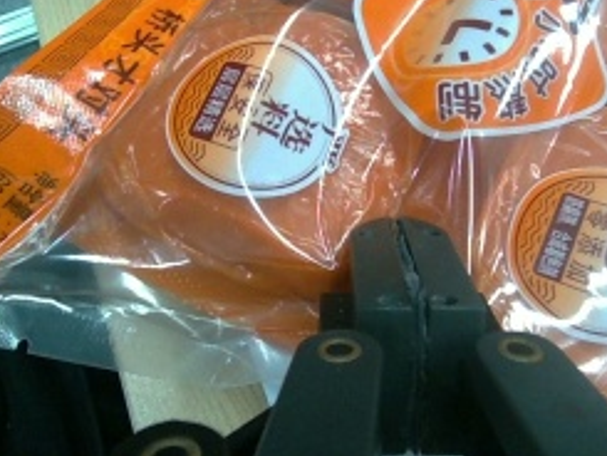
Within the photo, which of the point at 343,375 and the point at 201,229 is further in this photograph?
the point at 201,229

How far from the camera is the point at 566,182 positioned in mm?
101

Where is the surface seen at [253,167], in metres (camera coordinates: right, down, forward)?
(-0.010, -0.012, 0.109)

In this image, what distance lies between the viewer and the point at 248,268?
0.107m

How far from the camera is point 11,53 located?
1207 millimetres

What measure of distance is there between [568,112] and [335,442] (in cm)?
9.2

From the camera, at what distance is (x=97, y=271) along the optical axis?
11.6 cm

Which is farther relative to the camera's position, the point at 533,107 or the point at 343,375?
the point at 533,107

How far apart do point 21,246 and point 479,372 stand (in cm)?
9.6

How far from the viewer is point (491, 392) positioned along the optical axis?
63mm

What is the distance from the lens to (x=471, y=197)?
0.106m

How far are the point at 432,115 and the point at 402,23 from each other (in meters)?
0.026

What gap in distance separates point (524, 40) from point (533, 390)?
0.088m

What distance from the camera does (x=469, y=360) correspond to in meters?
0.070

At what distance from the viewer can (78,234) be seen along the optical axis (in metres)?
0.118

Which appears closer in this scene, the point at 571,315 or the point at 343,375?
the point at 343,375

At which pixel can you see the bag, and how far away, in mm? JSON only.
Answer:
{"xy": [258, 122], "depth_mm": 113}

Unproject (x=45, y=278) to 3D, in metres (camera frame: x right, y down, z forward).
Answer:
(-0.053, 0.011, 0.117)
